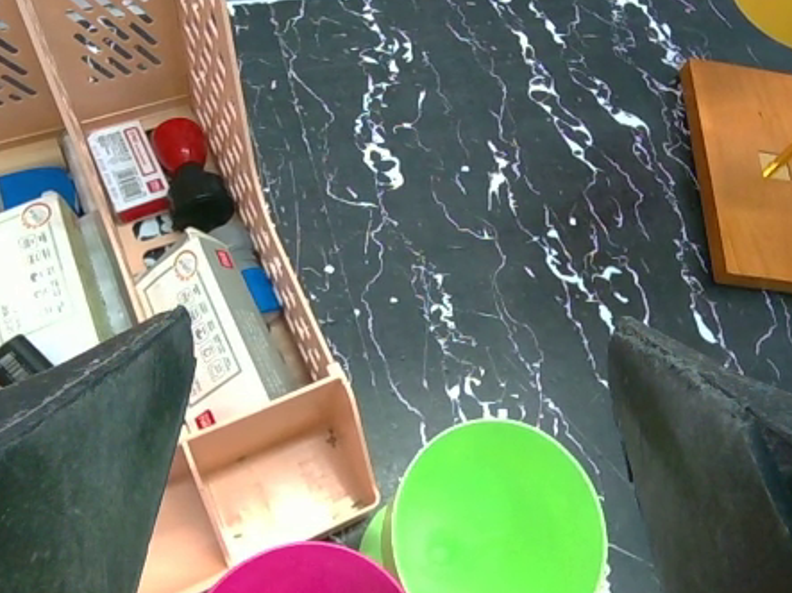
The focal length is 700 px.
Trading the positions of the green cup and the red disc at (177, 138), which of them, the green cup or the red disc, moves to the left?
The green cup

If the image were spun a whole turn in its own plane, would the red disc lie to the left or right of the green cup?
Left

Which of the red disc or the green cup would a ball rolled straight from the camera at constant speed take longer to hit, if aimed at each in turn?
The red disc

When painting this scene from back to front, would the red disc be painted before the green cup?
Yes

